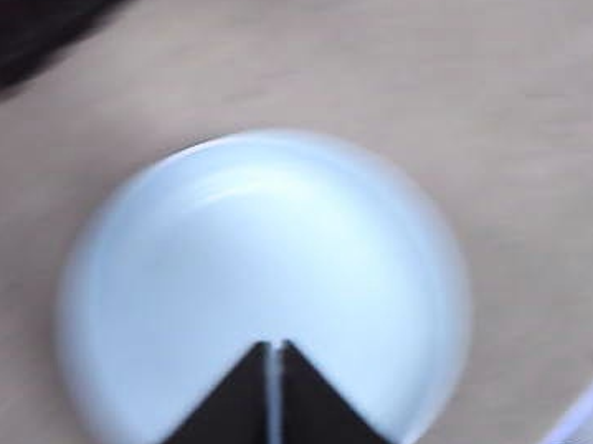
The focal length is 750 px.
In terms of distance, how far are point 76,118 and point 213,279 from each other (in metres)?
0.141

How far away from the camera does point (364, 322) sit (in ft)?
1.323

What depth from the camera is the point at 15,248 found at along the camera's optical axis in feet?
1.404

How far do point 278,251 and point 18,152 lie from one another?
0.172 m

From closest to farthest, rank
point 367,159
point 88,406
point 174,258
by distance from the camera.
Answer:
1. point 88,406
2. point 174,258
3. point 367,159

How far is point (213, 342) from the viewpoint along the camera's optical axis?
1.311 ft

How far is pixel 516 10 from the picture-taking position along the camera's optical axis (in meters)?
0.492

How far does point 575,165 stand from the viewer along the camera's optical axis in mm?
447

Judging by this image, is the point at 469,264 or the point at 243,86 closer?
the point at 469,264

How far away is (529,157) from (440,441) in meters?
0.175

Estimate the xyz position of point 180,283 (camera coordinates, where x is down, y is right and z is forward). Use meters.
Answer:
(0.034, -0.064, 0.413)

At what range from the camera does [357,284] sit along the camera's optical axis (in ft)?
1.351

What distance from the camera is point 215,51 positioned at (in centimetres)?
48.1

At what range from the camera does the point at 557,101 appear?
46.4cm

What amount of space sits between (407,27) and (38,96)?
0.239 metres

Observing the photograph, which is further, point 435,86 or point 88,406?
point 435,86

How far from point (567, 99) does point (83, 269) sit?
305 mm

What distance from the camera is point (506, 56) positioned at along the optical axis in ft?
1.567

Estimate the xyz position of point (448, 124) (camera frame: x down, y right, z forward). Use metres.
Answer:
(-0.059, 0.092, 0.458)

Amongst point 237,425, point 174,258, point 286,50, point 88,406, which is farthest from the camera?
point 286,50

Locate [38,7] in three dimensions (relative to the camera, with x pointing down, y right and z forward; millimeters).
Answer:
(-134, -160, 463)

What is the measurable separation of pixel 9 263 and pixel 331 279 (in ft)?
0.602

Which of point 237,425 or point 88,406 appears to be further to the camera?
point 88,406
